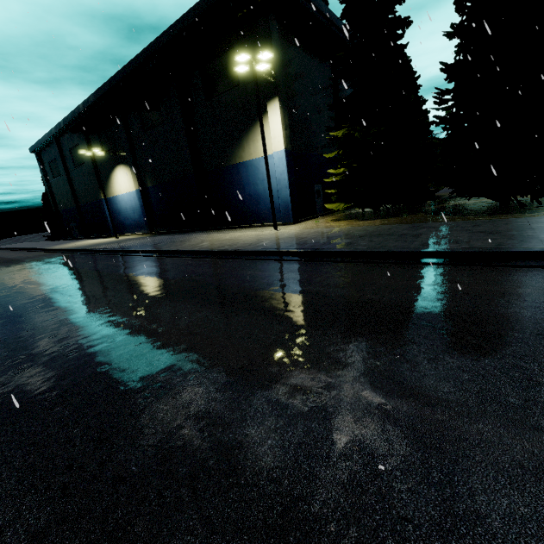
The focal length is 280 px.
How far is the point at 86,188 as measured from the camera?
133 feet

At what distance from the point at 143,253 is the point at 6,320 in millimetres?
9223

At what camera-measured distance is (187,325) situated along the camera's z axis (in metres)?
5.51

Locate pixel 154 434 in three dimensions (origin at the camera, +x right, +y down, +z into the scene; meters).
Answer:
(-1.22, 1.70, 2.89)

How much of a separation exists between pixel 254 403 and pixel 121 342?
10.9 feet

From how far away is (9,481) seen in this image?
8.51ft

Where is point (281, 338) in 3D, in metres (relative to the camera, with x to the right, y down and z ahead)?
(0.15, 1.07, 4.47)

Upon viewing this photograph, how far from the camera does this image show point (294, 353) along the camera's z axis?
3983 mm

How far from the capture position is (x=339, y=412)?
282cm

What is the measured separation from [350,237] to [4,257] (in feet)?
123

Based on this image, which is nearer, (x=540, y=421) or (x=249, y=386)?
(x=540, y=421)

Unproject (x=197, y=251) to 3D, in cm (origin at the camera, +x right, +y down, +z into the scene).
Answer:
(-357, -100, 1330)

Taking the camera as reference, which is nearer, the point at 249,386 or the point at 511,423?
the point at 511,423

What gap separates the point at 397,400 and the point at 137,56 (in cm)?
3253

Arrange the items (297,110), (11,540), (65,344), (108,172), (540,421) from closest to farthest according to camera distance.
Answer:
(11,540) → (540,421) → (65,344) → (297,110) → (108,172)

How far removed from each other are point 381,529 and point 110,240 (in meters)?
32.0

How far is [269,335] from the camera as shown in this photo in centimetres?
462

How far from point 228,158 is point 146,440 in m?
23.0

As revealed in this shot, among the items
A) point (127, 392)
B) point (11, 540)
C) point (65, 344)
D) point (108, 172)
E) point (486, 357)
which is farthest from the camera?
point (108, 172)

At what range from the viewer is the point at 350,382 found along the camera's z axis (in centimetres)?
323

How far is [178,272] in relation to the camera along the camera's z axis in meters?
10.5

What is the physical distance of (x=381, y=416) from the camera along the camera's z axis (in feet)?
8.85

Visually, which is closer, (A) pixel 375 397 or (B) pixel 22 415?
(A) pixel 375 397
